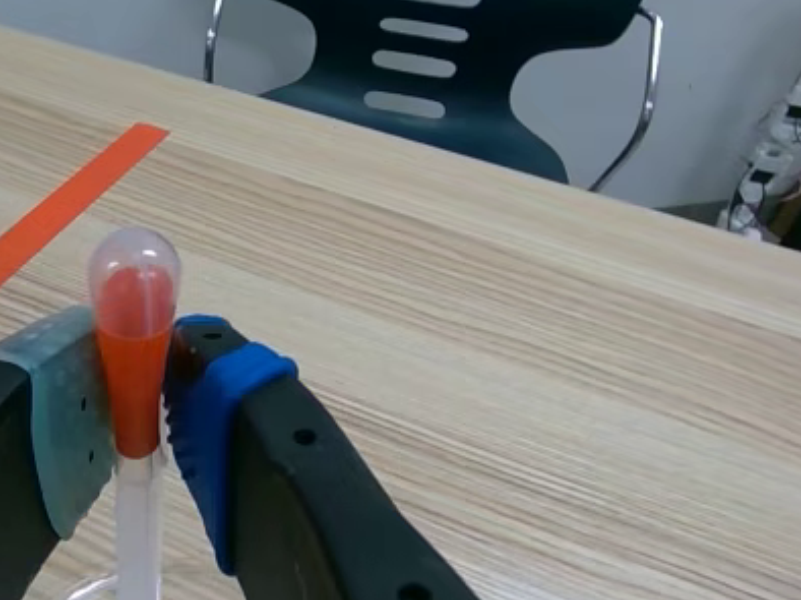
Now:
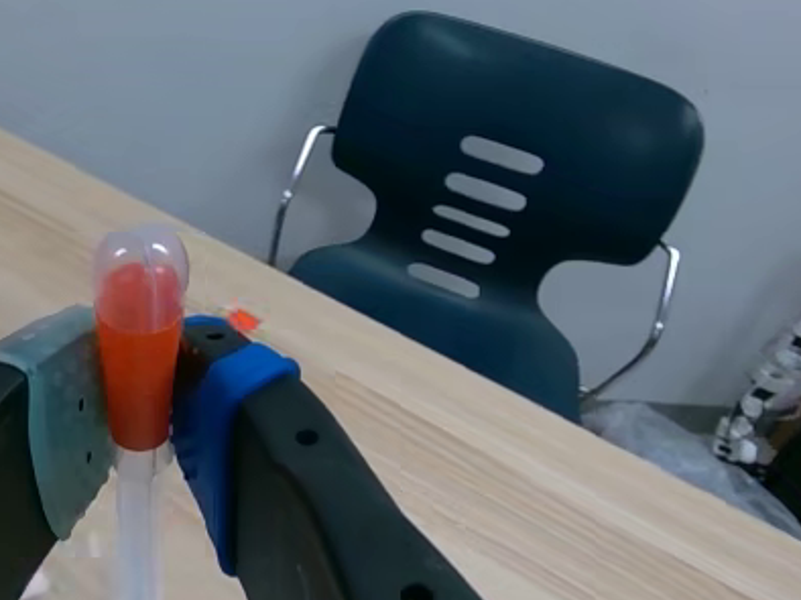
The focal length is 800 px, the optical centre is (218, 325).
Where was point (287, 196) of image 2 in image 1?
[211, 36]
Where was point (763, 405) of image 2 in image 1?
[763, 189]
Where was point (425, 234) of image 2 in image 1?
[376, 57]
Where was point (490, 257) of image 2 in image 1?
[452, 68]
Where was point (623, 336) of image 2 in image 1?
[610, 129]
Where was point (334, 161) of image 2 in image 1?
out of view
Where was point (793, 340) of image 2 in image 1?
[788, 111]
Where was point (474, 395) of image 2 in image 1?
[448, 174]
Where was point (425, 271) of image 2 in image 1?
[383, 99]
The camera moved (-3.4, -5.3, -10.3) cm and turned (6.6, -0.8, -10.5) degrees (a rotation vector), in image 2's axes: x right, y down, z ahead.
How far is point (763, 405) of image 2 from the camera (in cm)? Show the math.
Same point in image 1: (763, 189)
Lens distortion: too large to triangulate
Estimated depth: about 159.5 cm
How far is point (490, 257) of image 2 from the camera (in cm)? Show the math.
Same point in image 1: (452, 68)
Lens distortion: small
Without the rotation = (452, 68) rotated by (-6.6, 0.8, 10.5) degrees = (492, 211)
Shift in y = 211 - 257 = -46 px
Pixels from centre = 211 - 325 = -114 px
Depth = (focal length * move down - pixels from centre * move ahead) / shift = (800 * (-5.3) - (-114) * (-10.3)) / (-46) = (-4240 - 1174.2) / (-46) = -5414.2 / (-46) = 117.7 cm
